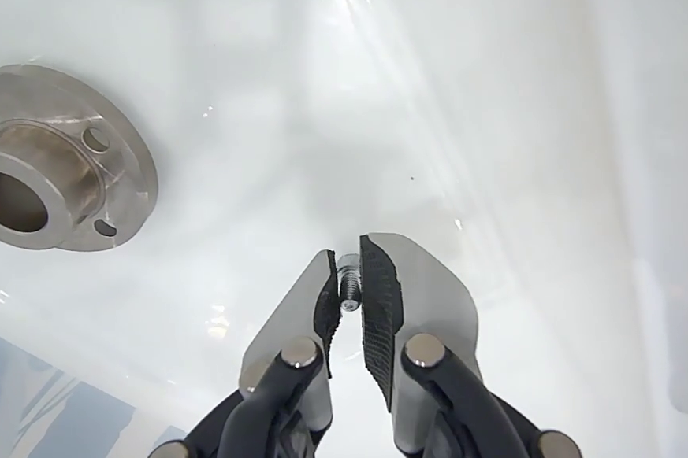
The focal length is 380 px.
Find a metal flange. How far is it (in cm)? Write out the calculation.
Pixel: (47, 168)
Edge pixels: (49, 68), (49, 248)
Span in pixels = 248 - 68 = 180 px
True span ≈ 4.7 cm
Depth = focal length · true span / span in pixels = 380 · 4.7 / 180 = 9.9 cm
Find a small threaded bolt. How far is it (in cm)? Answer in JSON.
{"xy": [348, 289], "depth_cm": 12.3}
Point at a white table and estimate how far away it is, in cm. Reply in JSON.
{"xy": [453, 53], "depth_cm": 9.8}
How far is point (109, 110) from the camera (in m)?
0.10
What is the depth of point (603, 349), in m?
0.19
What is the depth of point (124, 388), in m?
0.19
